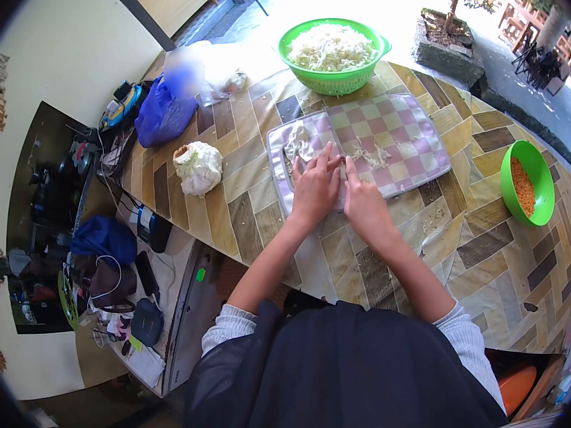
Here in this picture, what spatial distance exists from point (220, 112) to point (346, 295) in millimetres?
525

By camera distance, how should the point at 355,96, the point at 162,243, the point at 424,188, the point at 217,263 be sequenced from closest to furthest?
the point at 424,188
the point at 355,96
the point at 162,243
the point at 217,263

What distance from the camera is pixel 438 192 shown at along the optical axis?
1.183ft

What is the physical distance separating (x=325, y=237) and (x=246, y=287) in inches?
6.58

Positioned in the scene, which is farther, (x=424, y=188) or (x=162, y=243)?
(x=162, y=243)

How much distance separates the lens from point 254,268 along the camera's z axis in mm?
351

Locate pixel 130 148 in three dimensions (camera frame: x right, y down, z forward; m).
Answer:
(-0.532, -0.218, 0.586)

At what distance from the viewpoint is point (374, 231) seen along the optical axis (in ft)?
0.967

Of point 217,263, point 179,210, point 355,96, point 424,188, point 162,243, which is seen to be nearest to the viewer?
point 424,188

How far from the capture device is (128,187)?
0.559m

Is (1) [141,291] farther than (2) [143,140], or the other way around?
(1) [141,291]

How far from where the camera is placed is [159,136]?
47.6 centimetres

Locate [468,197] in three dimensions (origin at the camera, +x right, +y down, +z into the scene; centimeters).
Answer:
(38.2, -3.1, 34.1)

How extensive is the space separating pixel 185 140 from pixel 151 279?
0.531m

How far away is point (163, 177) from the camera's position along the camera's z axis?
520 millimetres

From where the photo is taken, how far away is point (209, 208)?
468mm

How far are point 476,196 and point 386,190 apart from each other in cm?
22.5

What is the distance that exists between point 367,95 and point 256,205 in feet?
1.168

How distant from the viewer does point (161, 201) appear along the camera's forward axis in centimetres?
50.8

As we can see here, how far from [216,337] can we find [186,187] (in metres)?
0.306

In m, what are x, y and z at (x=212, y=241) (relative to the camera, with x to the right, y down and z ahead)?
(-0.157, 0.059, 0.450)

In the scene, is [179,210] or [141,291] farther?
[141,291]

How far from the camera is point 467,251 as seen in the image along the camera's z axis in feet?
1.067
